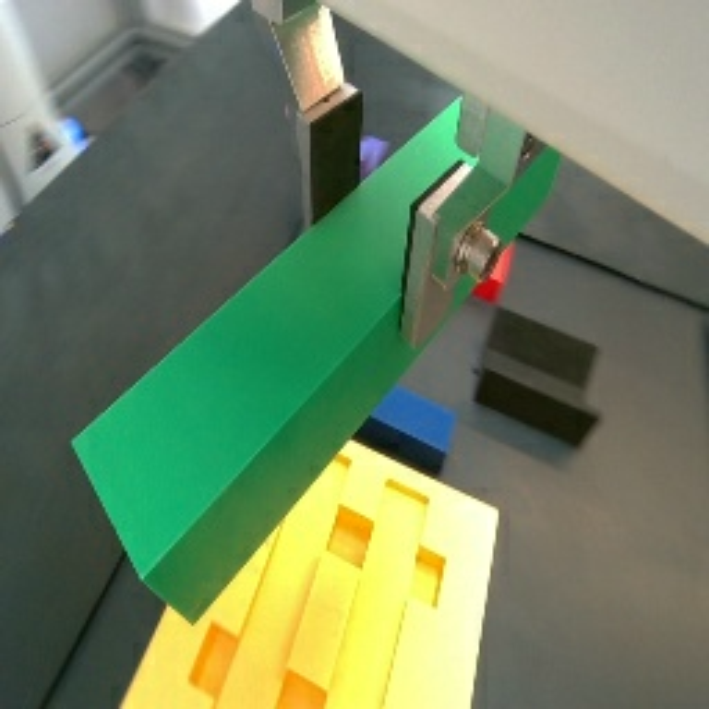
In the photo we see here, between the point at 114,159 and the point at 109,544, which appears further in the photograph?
the point at 114,159

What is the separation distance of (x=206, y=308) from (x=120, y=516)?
0.39m

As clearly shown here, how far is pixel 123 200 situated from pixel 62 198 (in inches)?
2.10

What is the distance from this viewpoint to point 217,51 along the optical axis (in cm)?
52.7

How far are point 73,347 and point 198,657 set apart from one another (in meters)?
0.23

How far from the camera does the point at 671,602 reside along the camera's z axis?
394 mm

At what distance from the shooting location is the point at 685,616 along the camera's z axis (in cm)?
38.9

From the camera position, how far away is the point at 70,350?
1.240 ft

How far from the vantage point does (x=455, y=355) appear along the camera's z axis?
0.52m

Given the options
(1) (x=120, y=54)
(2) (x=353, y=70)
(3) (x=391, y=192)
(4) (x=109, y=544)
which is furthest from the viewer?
(1) (x=120, y=54)

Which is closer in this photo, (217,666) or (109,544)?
(217,666)

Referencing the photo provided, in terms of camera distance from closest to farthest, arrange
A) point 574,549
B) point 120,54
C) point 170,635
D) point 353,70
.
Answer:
1. point 170,635
2. point 574,549
3. point 353,70
4. point 120,54

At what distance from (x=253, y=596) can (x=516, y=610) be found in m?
0.23

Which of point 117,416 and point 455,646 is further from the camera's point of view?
point 455,646

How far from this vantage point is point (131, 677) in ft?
1.16

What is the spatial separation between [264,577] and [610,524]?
33.7cm

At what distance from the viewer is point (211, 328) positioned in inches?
5.53

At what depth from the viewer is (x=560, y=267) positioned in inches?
23.25

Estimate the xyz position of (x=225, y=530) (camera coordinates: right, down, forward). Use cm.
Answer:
(-3.5, 3.7, 12.5)

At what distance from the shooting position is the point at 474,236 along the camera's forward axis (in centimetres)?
12.0

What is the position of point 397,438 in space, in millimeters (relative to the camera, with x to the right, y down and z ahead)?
(51, 61, 436)

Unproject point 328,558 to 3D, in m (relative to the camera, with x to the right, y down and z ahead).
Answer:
(-0.014, 0.122, 0.350)

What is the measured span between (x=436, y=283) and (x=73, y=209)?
383 millimetres
